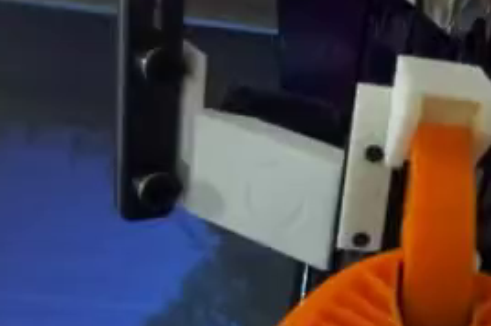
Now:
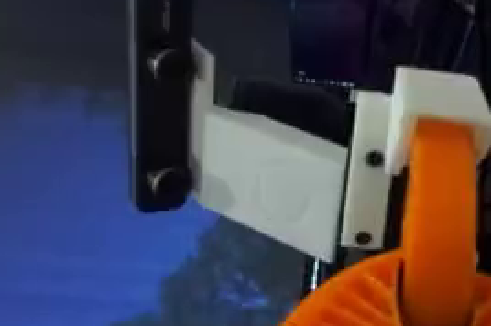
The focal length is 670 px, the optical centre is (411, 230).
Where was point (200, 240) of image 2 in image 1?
[183, 283]
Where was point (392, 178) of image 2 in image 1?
[392, 175]
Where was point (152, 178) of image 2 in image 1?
[138, 183]
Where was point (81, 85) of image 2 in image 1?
[67, 122]
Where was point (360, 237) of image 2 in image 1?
[357, 238]
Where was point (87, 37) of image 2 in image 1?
[75, 75]
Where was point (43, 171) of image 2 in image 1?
[25, 207]
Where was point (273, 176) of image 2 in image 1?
[266, 177]
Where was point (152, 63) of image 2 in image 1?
[141, 61]
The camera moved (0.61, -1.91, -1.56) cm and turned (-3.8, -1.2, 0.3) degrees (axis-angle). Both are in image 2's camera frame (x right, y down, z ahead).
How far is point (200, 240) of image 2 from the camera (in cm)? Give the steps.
In image 1: (183, 283)
Lens distortion: small
Corrected for the turn = (183, 283) rotated by (3.8, 1.2, -0.3) degrees = (199, 239)
Disparity in x = 199 - 200 = -1 px, too small to triangulate
Depth ≈ 251.7 cm
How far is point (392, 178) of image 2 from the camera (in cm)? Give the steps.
In image 1: (392, 175)
Lens distortion: small
Corrected for the turn = (392, 175) rotated by (3.8, 1.2, -0.3) degrees = (406, 130)
Disparity in y = 130 - 178 = -48 px
Pixels from centre = 130 - 230 = -100 px
Depth = (focal length * move down - pixels from centre * move ahead) / disparity = (670 * (-1.91) - (-100) * (-1.56)) / (-48) = (-1279.7 - 156) / (-48) = -1435.7 / (-48) = 29.9 cm
